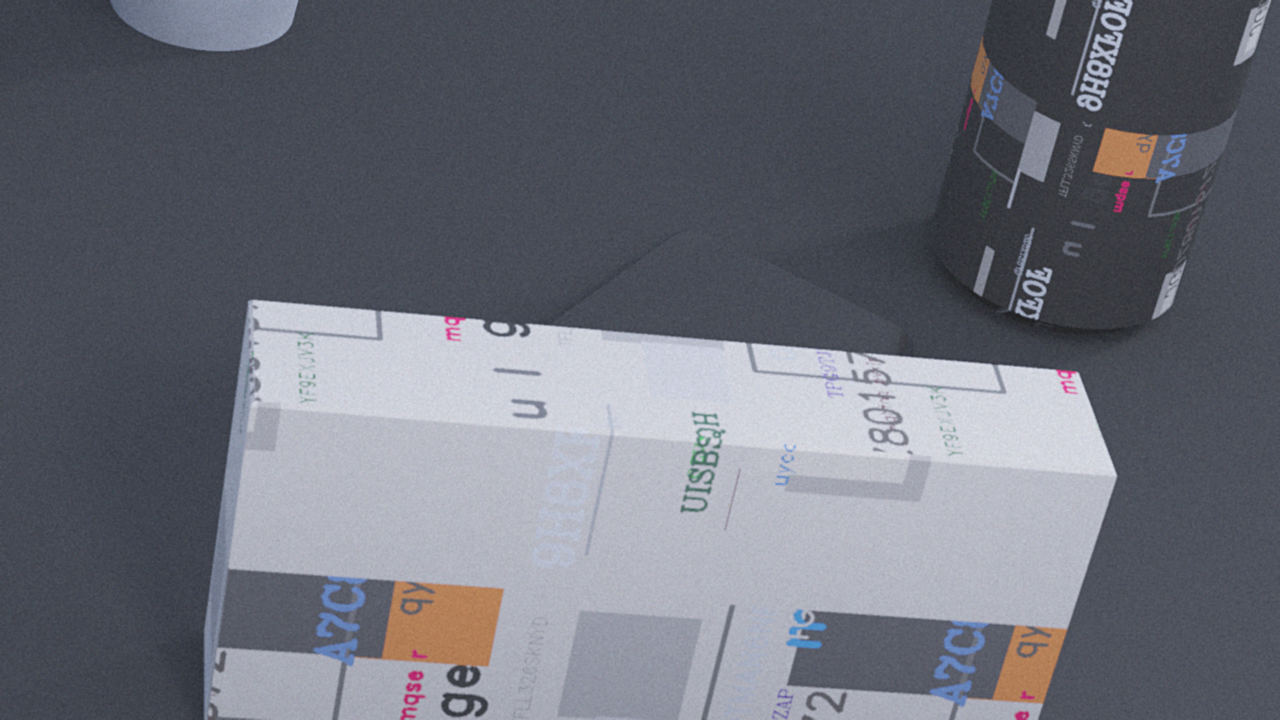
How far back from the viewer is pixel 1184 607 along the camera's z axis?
2.633 feet

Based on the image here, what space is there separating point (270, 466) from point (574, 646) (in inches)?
3.18

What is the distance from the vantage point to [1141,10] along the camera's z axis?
0.835 metres

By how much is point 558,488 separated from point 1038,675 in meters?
0.121

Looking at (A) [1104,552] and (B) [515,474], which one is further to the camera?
(A) [1104,552]

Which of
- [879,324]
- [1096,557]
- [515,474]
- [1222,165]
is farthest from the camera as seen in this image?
[1222,165]

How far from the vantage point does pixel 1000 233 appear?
2.894 ft

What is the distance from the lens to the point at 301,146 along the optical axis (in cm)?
90.6

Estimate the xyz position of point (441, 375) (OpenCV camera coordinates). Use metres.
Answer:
(-0.041, 0.003, 0.667)

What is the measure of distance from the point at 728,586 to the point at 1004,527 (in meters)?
0.060

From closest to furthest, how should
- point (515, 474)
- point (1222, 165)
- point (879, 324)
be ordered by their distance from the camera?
point (515, 474) → point (879, 324) → point (1222, 165)

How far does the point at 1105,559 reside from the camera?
0.813 meters

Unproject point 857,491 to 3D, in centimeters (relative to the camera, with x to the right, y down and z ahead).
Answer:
(4.5, 2.7, 67.7)

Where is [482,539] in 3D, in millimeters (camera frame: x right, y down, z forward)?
(-33, 37, 674)

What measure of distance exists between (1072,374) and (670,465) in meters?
0.099

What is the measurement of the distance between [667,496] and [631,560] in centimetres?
1.8

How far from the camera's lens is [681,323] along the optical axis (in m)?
0.852

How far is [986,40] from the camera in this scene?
877mm

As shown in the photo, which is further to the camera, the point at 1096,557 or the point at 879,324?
the point at 879,324

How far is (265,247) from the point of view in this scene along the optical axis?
86.1 centimetres

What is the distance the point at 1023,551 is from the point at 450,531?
12.2cm

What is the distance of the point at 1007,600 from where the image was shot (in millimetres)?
699

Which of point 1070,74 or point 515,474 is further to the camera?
point 1070,74
